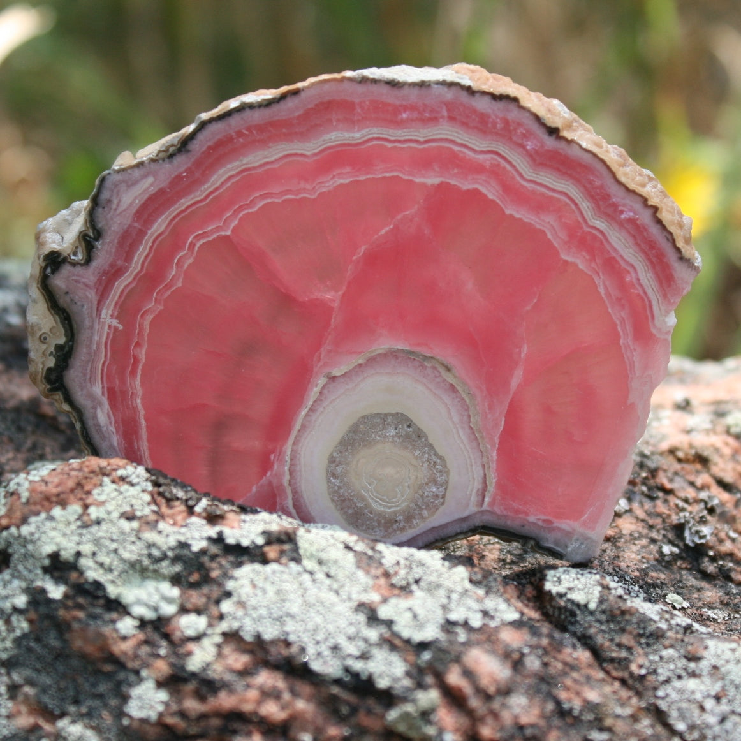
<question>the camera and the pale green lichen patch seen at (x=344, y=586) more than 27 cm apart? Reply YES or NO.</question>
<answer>NO</answer>
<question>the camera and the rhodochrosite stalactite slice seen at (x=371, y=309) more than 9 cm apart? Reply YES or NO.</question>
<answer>YES</answer>
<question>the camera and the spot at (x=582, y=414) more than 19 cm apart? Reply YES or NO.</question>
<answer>NO</answer>
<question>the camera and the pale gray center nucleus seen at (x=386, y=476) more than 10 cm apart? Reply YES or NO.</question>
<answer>YES</answer>
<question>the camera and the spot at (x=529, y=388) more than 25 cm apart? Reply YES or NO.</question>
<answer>NO</answer>
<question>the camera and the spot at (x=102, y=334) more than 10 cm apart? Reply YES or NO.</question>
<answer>YES</answer>
